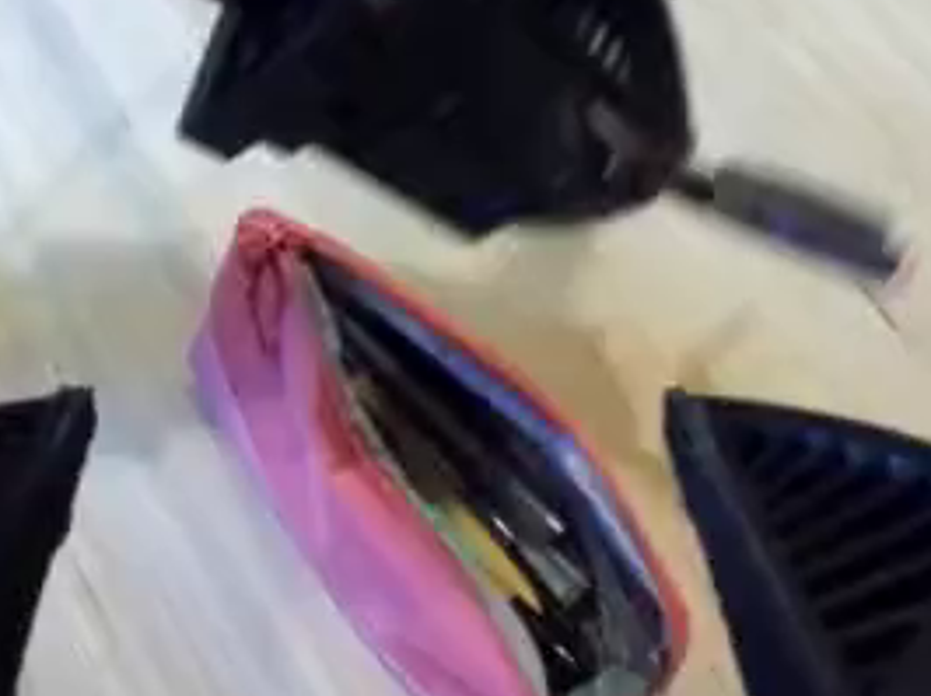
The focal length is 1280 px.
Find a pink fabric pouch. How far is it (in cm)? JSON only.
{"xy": [526, 673], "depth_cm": 40.8}
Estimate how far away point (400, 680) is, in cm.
48.2
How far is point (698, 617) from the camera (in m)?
0.493
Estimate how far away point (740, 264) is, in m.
0.552
